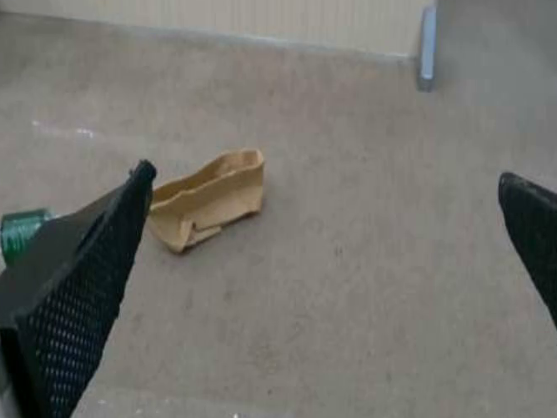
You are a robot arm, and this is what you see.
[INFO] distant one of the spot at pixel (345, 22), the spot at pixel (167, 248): The spot at pixel (345, 22)
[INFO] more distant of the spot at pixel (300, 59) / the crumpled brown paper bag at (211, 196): The spot at pixel (300, 59)
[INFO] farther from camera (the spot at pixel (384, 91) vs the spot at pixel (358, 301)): The spot at pixel (384, 91)
